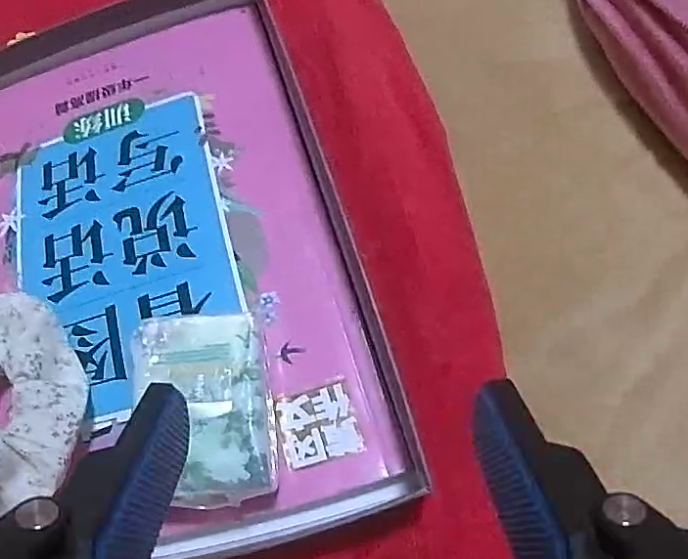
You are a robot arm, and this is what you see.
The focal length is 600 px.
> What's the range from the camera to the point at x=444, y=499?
22.4 centimetres.
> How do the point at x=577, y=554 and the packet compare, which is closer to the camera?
The point at x=577, y=554.
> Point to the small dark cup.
No small dark cup in view.
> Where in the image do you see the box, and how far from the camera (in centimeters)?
x=342, y=238, 26.3 centimetres
